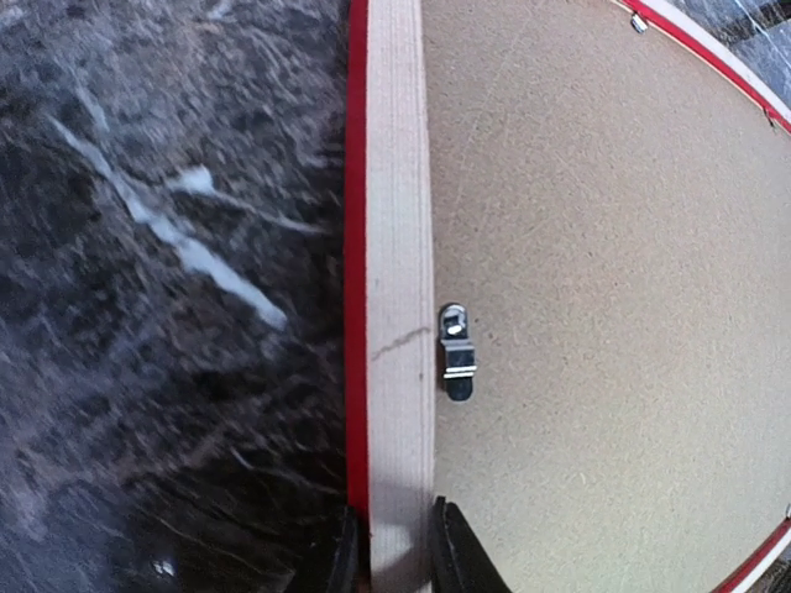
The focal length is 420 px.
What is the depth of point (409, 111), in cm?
9.8
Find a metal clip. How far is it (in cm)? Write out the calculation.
Pixel: (460, 367)
Endpoints: (454, 304), (461, 400)
Apparent span = sqrt((461 - 454)^2 + (400 - 304)^2) = 96 px
True span ≈ 2.5 cm
Distance from the camera = focal length * true span / apparent span = 420 * 2.5 / 96 = 10.9 cm
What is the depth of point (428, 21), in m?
0.115
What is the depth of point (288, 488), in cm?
9.9
